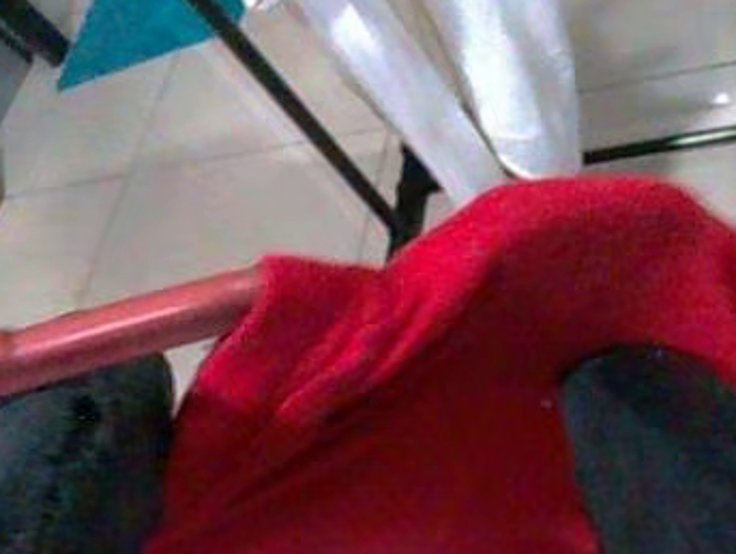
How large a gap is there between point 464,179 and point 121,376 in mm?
714

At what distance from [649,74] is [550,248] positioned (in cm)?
105.7

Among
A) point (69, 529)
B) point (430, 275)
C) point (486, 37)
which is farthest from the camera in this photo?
point (486, 37)

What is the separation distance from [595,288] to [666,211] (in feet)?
0.036

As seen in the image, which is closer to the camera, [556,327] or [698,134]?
[556,327]

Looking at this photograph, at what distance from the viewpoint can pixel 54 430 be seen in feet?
0.224

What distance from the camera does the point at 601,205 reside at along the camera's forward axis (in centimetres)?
8.5

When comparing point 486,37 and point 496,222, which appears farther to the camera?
point 486,37

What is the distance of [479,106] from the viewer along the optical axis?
29.90 inches

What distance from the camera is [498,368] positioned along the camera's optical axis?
0.093 metres

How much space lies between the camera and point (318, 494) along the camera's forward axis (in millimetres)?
99

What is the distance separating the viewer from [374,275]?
0.086 meters

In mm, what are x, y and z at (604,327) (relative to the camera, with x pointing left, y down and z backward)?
(-24, 5, -91)

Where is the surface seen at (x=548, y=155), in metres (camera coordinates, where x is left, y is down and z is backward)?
(-0.160, -0.108, -0.784)

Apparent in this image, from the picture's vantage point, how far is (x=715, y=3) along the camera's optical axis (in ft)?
3.482

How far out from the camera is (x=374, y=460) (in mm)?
97

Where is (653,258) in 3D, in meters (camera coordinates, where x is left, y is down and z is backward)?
(-0.028, -0.002, -0.089)

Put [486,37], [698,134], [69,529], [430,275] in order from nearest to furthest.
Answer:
[69,529] → [430,275] → [486,37] → [698,134]

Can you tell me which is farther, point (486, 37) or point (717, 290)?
point (486, 37)

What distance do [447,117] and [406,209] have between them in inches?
15.00

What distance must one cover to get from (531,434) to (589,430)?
12 millimetres

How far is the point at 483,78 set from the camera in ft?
2.412

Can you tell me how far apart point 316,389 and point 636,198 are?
0.037 meters
